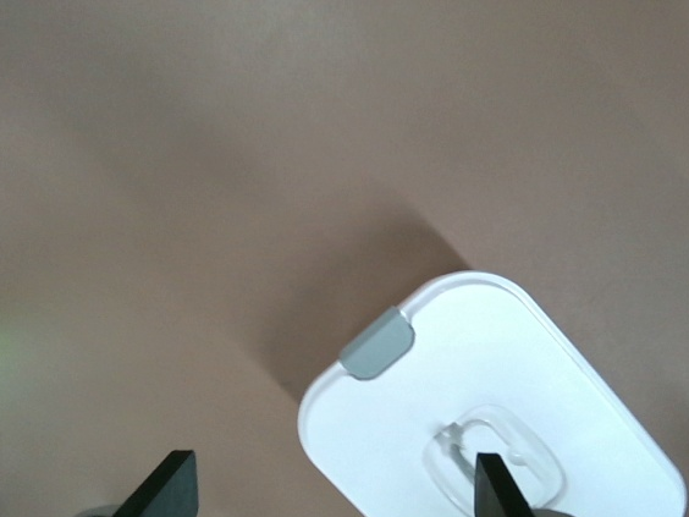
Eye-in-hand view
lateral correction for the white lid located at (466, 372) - right
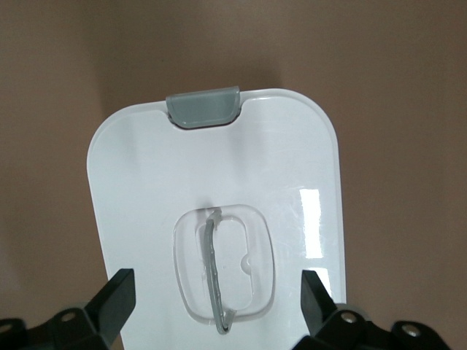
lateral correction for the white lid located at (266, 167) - right
